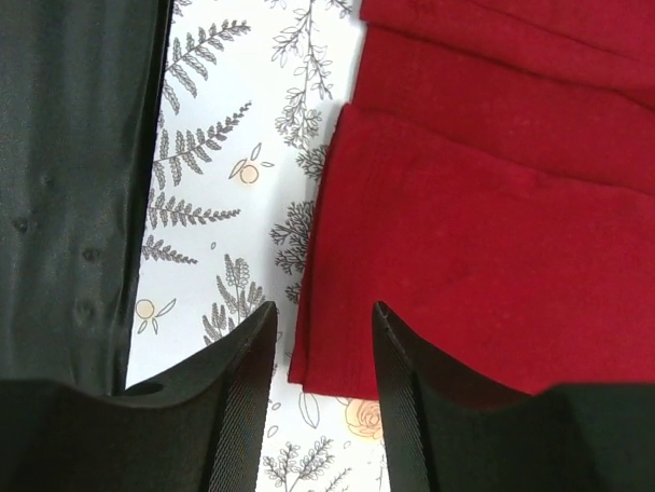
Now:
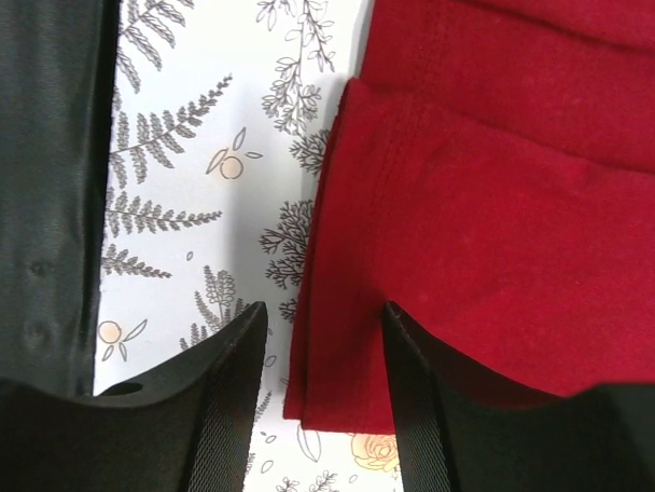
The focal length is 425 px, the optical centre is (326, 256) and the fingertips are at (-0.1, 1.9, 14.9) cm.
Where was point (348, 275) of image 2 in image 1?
[342, 262]
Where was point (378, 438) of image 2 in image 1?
[368, 407]
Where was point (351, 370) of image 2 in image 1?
[345, 343]
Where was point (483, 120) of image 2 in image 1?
[449, 136]
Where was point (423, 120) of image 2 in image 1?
[402, 136]
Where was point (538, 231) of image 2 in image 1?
[499, 228]
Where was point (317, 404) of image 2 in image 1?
[316, 371]
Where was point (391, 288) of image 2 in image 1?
[379, 274]
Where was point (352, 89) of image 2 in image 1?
[346, 112]
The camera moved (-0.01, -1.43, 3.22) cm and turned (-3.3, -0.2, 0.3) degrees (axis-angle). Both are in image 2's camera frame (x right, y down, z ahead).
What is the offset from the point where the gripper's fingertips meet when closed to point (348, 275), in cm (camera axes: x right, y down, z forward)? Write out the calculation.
In image 1: (342, 262)
Lens distortion: small
With the camera's turn undone = (342, 262) rotated by (3.3, 0.2, -0.3) degrees = (343, 237)
Shift in y = 237 - 275 = -38 px
Pixels from centre = 237 - 256 = -19 px
Depth = (focal length × move down - pixels from centre × move ahead) / shift = (425 × (-1.43) - (-19) × 3.22) / (-38) = (-607.75 - (-61.18)) / (-38) = -546.57 / (-38) = 14.4 cm
Right of the camera = (x - centre x) × depth / focal length = (348 - 326) × 14.4 / 425 = 0.7 cm
Down from the camera = (y - centre y) × depth / focal length = (275 - 256) × 14.4 / 425 = 0.6 cm
From the fingertips = (right, down, depth) - fingertips = (0.7, 0.6, 14.4) - (-0.1, 1.9, 14.9) = (0.8, -1.3, -0.5) cm
Is that point where the fingertips would close? maybe
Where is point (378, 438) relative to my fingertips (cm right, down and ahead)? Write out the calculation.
In image 1: (368, 407)
Lens distortion: small
With the camera's turn undone = (368, 407) rotated by (3.3, 0.2, -0.3) degrees = (369, 380)
Shift in y = 380 - 438 = -58 px
Pixels from centre = 380 - 256 = 124 px
Depth = (focal length × move down - pixels from centre × move ahead) / shift = (425 × (-1.43) - 124 × 3.22) / (-58) = (-607.75 - 399.28) / (-58) = -1007.03 / (-58) = 17.4 cm
Right of the camera = (x - centre x) × depth / focal length = (378 - 326) × 17.4 / 425 = 2.1 cm
Down from the camera = (y - centre y) × depth / focal length = (438 - 256) × 17.4 / 425 = 7.5 cm
From the fingertips = (right, down, depth) - fingertips = (2.1, 7.5, 17.4) - (-0.1, 1.9, 14.9) = (2.2, 5.6, 2.5) cm
Is that point where the fingertips would close? no
